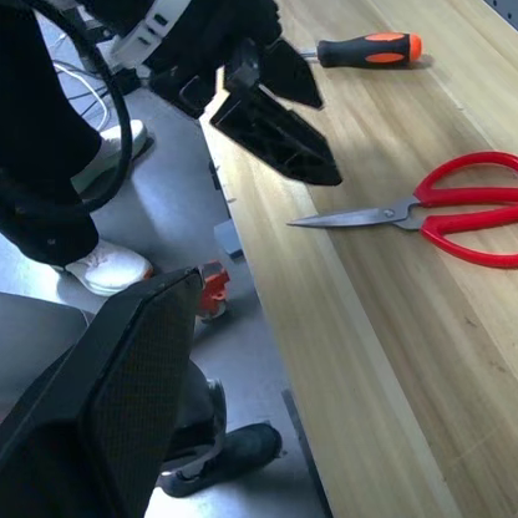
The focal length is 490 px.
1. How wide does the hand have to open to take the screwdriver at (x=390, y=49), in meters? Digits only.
0.024
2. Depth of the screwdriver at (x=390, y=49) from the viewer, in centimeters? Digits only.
39.9
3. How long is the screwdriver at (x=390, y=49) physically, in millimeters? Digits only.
101
